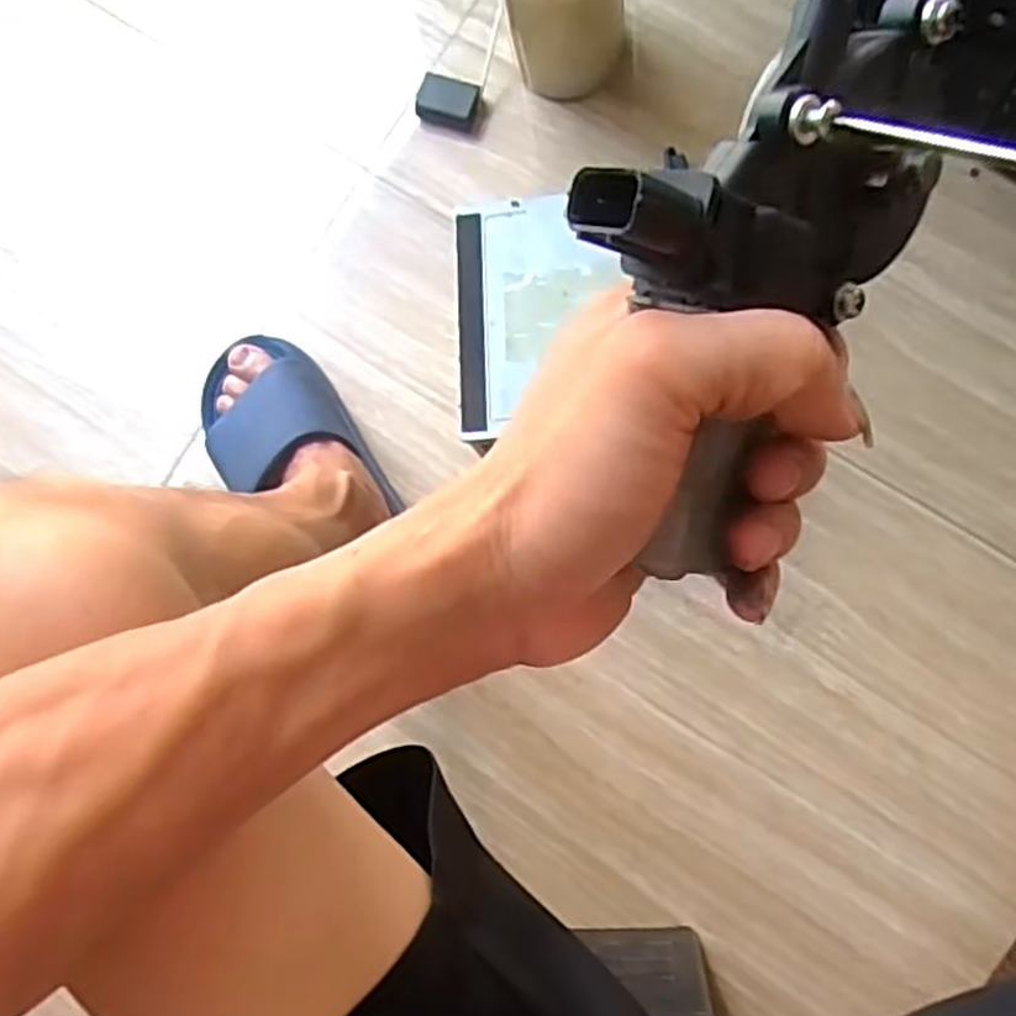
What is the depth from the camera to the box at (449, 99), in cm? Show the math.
Opposite edges: (415, 95), (483, 112)
Real size parallel to the image plane ≈ 6.1 cm
Apparent size = √((483 - 415)² + (112 - 95)²) = 70 px
Focal length ≈ 860 px
Distance = focal length · real size / apparent size = 860 · 6.1 / 70 = 74.9 cm
